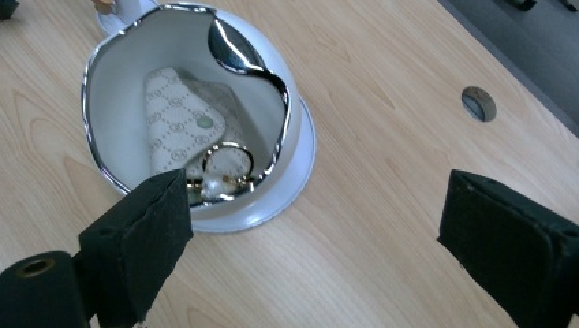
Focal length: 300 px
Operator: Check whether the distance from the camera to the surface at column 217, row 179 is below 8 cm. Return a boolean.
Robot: false
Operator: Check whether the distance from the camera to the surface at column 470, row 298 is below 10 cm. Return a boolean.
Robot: false
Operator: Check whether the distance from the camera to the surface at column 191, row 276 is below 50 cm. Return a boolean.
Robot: true
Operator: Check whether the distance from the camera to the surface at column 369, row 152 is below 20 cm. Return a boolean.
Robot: false
